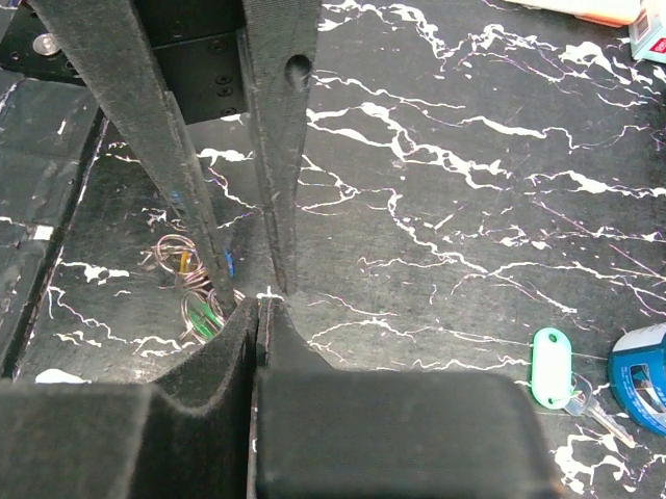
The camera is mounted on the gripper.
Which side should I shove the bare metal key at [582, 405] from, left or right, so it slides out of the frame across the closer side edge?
left
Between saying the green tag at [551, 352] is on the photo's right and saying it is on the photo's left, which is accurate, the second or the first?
the first
